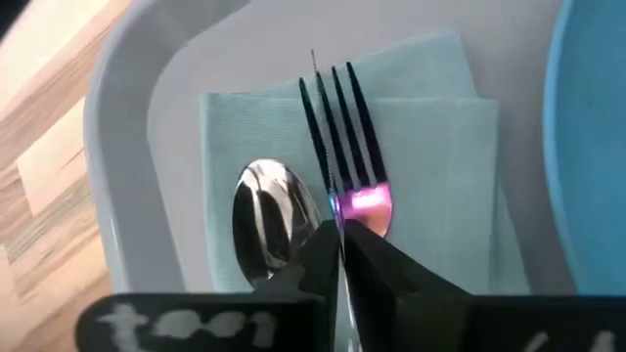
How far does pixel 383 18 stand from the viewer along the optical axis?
0.13 m

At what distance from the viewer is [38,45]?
21.2 cm

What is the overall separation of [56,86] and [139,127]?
89 mm

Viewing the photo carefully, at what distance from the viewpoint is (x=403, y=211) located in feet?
0.39

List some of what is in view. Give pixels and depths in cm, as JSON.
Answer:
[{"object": "light-teal napkin", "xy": [441, 147], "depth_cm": 11.9}, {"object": "fork", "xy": [370, 203], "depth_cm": 12.0}, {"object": "spoon", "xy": [269, 215], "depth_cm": 12.3}]

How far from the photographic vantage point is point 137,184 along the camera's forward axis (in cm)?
15.4

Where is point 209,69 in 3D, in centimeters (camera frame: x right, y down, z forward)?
(-5.3, -5.5, 15.9)

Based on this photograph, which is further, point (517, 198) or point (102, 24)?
point (102, 24)

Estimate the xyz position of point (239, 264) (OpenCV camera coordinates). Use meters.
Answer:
(-0.031, 0.034, 0.127)

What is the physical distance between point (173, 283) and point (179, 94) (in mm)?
94

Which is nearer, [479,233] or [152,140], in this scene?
[479,233]

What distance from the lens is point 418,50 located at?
12.7 cm

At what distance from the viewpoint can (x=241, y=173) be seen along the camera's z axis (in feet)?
0.43

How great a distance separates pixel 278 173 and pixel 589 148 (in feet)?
0.34

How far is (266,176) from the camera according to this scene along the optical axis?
126mm

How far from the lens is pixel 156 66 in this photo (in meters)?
0.17

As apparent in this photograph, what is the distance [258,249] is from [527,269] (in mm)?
95

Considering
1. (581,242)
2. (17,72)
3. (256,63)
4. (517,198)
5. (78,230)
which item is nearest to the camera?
(581,242)
